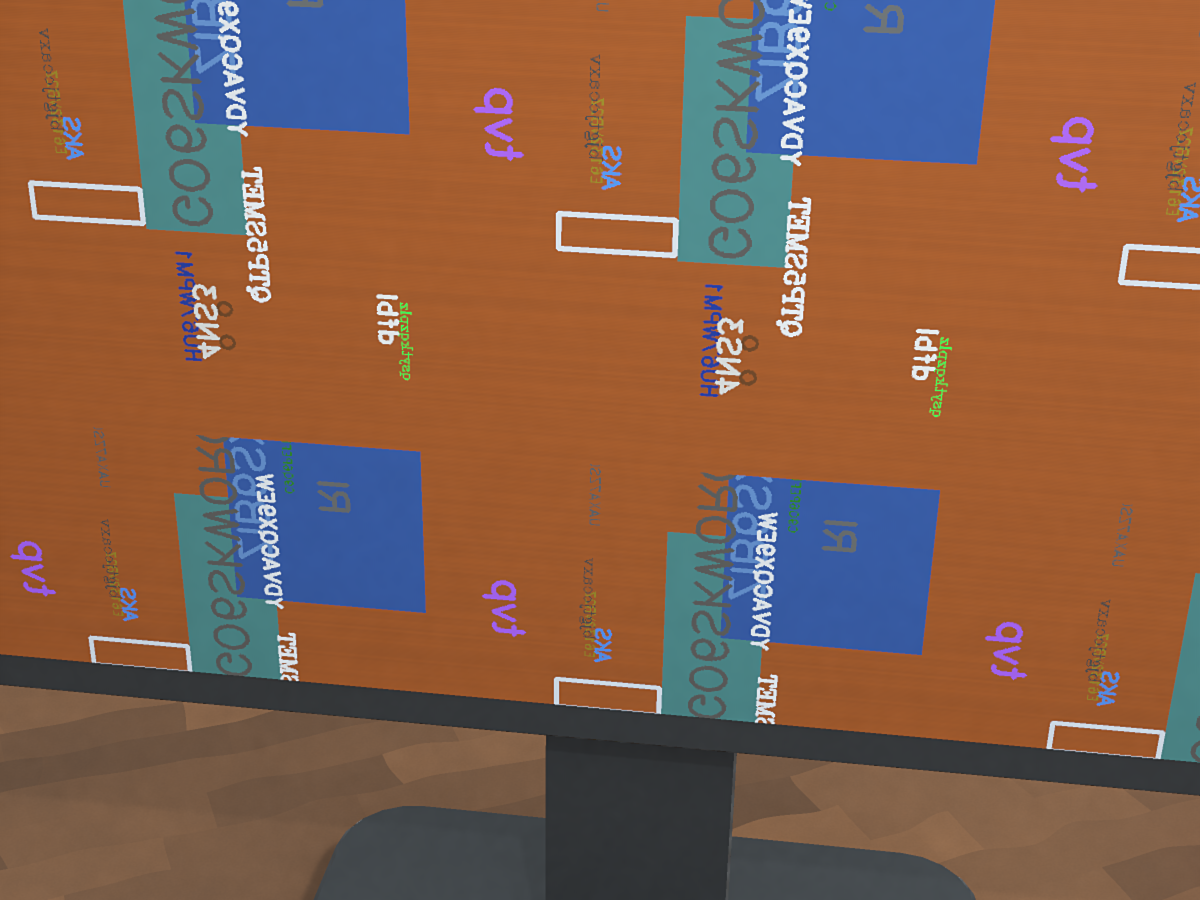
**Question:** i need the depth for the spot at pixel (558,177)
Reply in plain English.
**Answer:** About 429 millimetres from the camera.

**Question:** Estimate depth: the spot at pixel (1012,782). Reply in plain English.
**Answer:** It's roughly 664 millimetres from the lens.

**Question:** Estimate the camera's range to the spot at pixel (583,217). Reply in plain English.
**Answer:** The camera is 433 millimetres from the spot at pixel (583,217).

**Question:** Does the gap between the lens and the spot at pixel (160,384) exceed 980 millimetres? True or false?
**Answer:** False.

